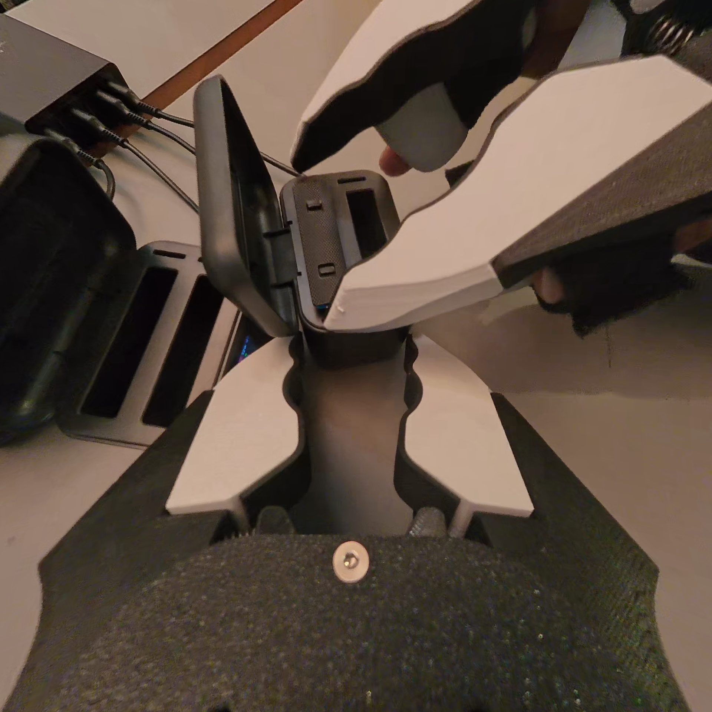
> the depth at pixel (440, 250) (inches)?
2.8
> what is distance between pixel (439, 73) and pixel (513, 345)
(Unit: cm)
12.3
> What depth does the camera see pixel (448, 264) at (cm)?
7.1
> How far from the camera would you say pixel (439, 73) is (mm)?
92
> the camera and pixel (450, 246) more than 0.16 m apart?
Nope
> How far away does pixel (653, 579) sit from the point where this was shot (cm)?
11.7
